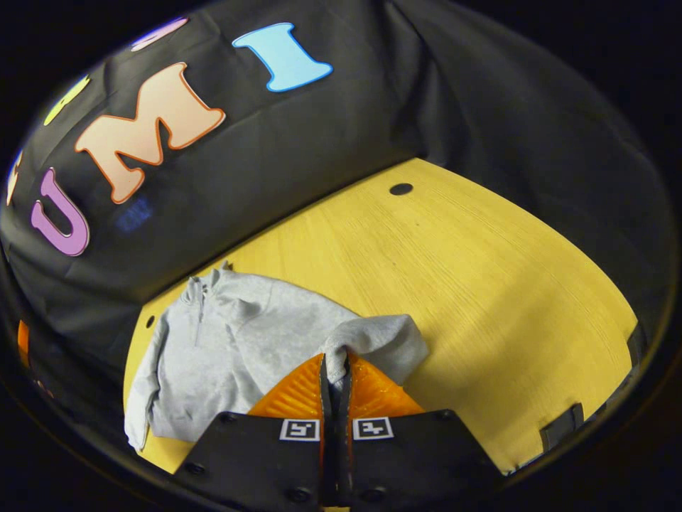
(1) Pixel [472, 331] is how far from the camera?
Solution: Roughly 22.8 cm from the viewpoint.
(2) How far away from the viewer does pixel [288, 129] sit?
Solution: It's 45.9 cm away.
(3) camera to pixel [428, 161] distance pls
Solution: It's roughly 61.3 cm from the lens.
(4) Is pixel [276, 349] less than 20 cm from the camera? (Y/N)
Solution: N
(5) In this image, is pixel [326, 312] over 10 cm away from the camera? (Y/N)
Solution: Y
